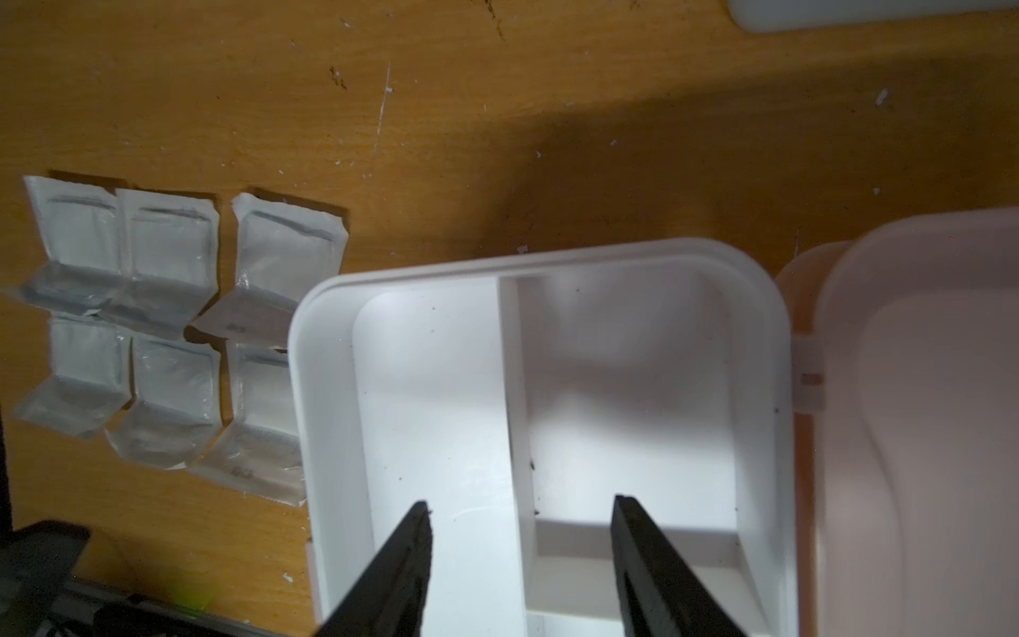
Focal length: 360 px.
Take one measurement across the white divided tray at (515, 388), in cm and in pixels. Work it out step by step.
Actual span: about 15.3 cm
Edges: (302, 449), (791, 436)
Apparent span = sqrt((791 - 302)^2 + (449 - 436)^2) = 489 px
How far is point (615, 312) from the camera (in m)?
0.123
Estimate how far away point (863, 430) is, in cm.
11.6
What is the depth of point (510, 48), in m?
0.227
